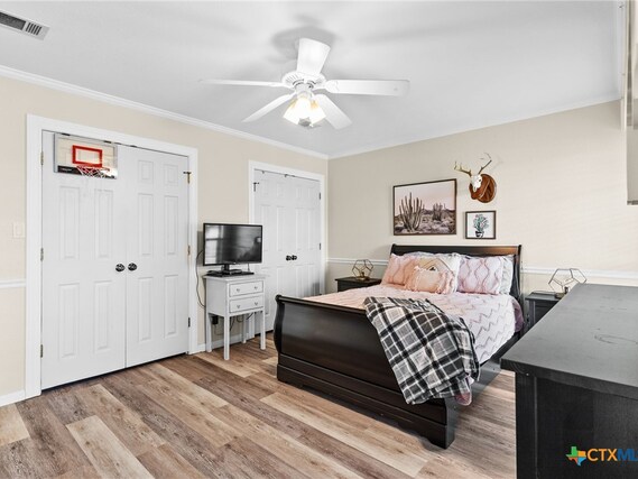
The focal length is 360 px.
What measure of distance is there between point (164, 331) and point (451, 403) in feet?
9.10

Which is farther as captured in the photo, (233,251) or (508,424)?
(233,251)

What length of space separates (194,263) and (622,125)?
4.28 metres

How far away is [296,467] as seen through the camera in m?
1.97

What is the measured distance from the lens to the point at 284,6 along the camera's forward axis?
6.52 feet

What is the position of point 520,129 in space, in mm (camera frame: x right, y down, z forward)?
(2138, -1167, 3879)

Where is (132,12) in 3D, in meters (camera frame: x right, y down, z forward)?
(-1.09, -1.32, 2.03)

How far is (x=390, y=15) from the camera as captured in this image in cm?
209

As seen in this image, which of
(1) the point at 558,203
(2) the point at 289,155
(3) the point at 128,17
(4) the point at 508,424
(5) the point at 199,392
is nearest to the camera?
(3) the point at 128,17

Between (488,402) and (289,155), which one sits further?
(289,155)

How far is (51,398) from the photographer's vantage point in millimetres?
2710

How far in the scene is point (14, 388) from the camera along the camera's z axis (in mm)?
2649

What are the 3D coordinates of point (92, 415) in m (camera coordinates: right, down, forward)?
(-1.61, 1.25, 2.46)

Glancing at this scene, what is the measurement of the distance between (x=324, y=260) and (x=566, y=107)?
3.48 meters

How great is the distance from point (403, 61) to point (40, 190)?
3017 millimetres

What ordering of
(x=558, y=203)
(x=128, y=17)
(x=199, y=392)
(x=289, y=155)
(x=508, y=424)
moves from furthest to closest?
(x=289, y=155), (x=558, y=203), (x=199, y=392), (x=508, y=424), (x=128, y=17)

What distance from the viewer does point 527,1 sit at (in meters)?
2.03

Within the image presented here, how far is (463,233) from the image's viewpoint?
4242 millimetres

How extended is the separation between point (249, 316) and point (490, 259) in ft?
9.12

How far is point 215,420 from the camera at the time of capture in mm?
2441

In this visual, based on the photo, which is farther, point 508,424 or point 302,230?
point 302,230

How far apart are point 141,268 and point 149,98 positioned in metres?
1.62

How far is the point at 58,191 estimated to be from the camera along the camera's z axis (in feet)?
9.53
